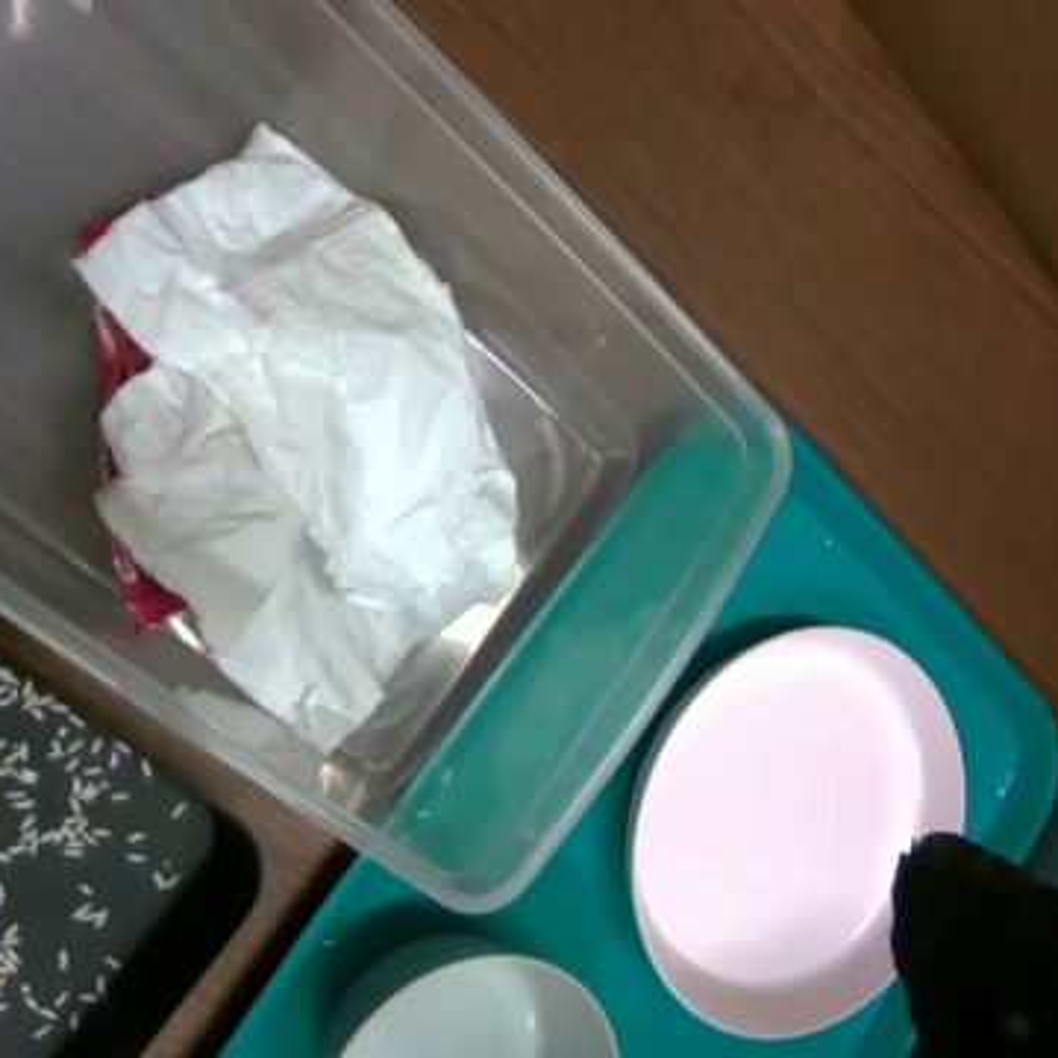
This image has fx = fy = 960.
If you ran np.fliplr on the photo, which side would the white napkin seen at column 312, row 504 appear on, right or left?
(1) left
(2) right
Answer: 2
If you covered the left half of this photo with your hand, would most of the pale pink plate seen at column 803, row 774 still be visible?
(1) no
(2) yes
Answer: 2
